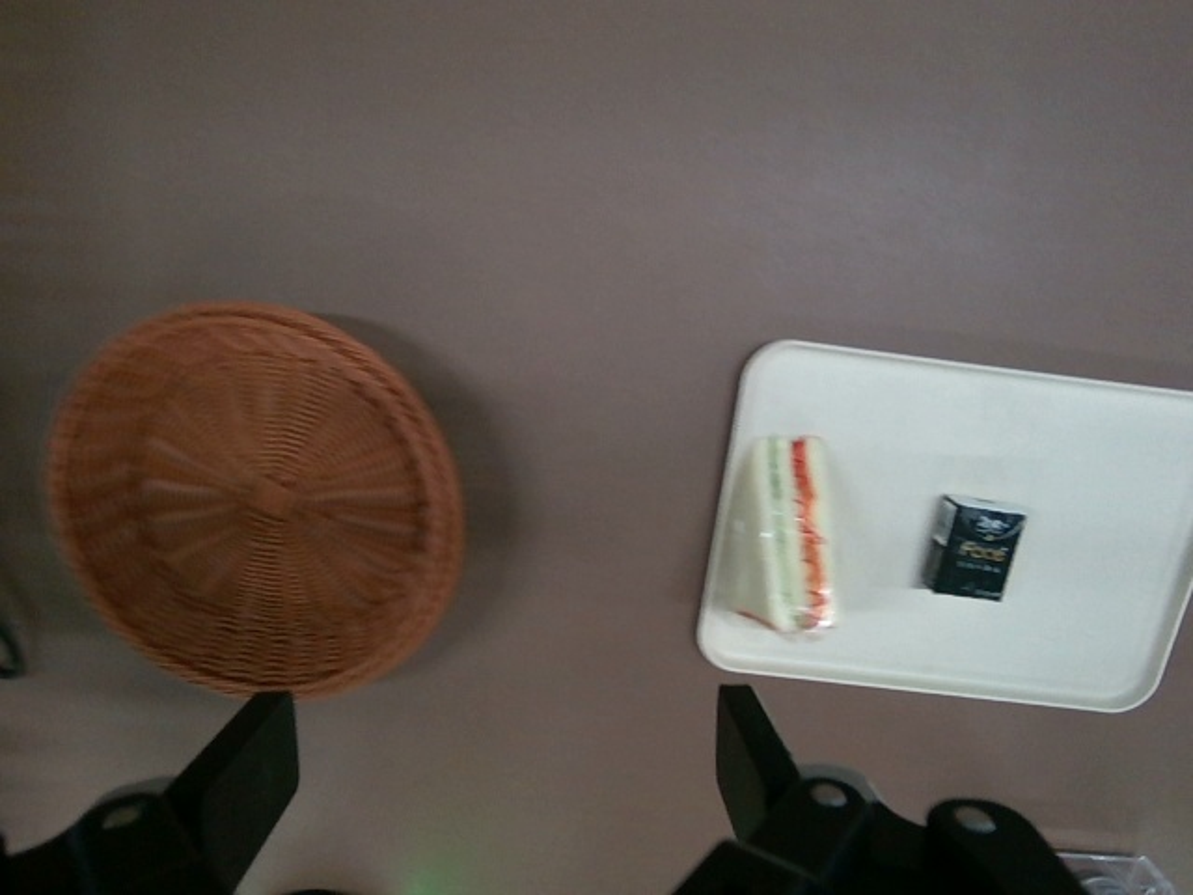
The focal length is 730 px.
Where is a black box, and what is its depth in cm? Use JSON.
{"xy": [975, 547], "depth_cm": 53.0}
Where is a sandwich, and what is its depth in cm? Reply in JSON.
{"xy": [787, 536], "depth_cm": 55.7}
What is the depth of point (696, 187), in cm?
50.0
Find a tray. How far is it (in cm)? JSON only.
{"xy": [1044, 450], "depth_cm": 54.0}
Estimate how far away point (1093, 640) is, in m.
0.581
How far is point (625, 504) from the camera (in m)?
0.557
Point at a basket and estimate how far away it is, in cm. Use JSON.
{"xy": [254, 502], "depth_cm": 54.8}
